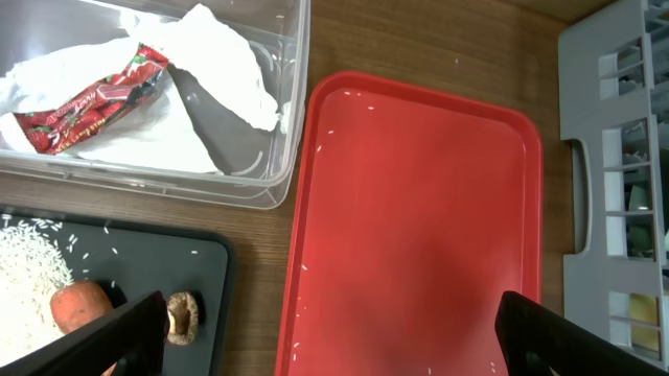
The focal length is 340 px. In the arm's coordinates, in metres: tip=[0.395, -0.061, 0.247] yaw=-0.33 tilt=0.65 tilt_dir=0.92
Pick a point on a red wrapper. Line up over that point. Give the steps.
Red wrapper: pixel (56, 128)
Going straight down, the gripper lands at: (273, 261)
Offset right in the picture ≈ -0.184 m
Offset up in the picture ≈ 0.108 m
Picture right, in the arm's axes = (cos(yaw), sin(yaw)) = (cos(-0.33), sin(-0.33)) = (0.946, -0.324)
Picture up, in the arm's axes = (-sin(yaw), cos(yaw)) = (0.324, 0.946)
Move = offset right × picture right + offset up × picture up = -0.184 × (0.946, -0.324) + 0.108 × (0.324, 0.946) = (-0.139, 0.162) m
Goal = tip + move = (0.395, -0.061) + (-0.139, 0.162) = (0.256, 0.101) m
Distance to move = √((-0.139)² + 0.162²) = 0.213 m
Lined up to begin with (within 0.02 m)? 0.213 ≥ 0.02, so no
